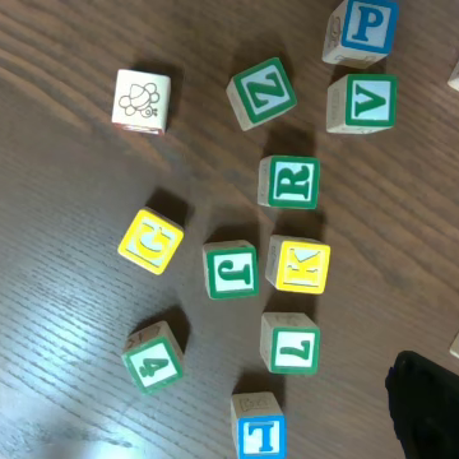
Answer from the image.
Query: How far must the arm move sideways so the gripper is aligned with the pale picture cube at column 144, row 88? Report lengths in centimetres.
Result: It's 2.3 cm left.
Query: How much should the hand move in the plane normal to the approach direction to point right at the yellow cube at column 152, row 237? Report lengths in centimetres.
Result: You'd move 1.9 cm left and 4.0 cm down.
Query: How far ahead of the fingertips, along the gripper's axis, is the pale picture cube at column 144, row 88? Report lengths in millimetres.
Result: About 177 mm, forward only.
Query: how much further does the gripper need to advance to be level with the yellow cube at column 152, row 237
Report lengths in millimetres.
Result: Something like 148 mm.
